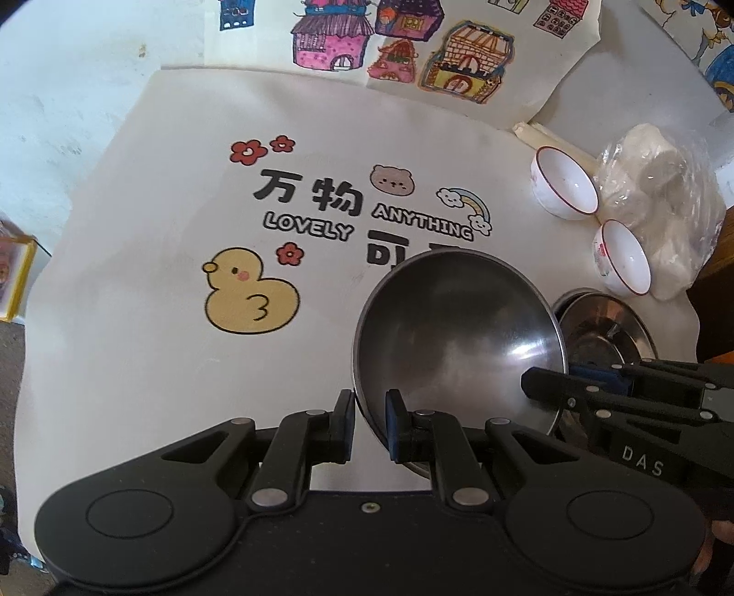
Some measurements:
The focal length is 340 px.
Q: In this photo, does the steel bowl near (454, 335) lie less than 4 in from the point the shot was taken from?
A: no
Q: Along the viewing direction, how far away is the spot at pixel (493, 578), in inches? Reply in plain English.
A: Along the camera's viewing axis, the spot at pixel (493, 578) is 1.5 in out.
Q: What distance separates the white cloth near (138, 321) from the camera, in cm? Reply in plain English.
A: In camera coordinates, the white cloth near (138, 321) has a depth of 19.4 cm.
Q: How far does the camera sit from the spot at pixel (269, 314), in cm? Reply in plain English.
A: From the viewpoint of this photo, the spot at pixel (269, 314) is 22.0 cm away.
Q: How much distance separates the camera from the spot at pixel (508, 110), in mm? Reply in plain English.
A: From where the picture was taken, the spot at pixel (508, 110) is about 321 mm away.
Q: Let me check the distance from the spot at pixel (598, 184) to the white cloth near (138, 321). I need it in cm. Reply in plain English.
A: The 3D distance between the spot at pixel (598, 184) and the white cloth near (138, 321) comes to 46.7 cm.
